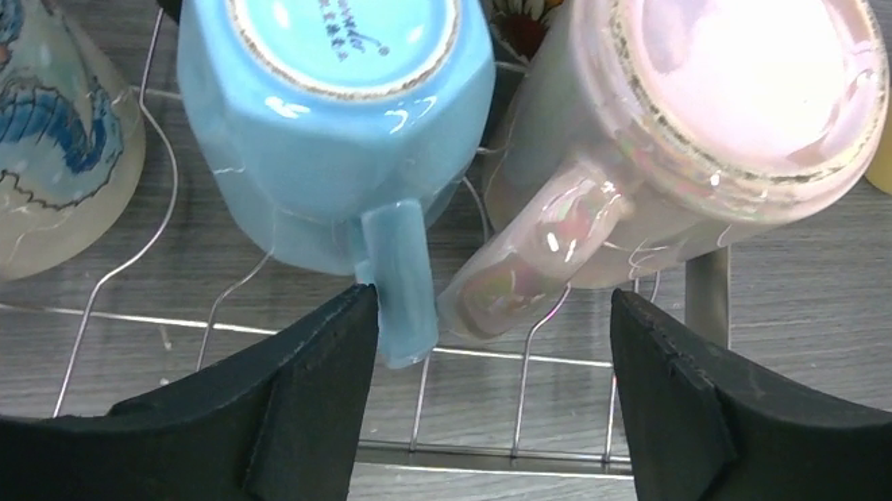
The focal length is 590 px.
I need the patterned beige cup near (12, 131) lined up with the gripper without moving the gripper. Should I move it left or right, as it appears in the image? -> Right
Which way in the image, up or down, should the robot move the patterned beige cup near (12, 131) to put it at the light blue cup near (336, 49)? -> Up
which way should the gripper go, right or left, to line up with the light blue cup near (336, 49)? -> Left
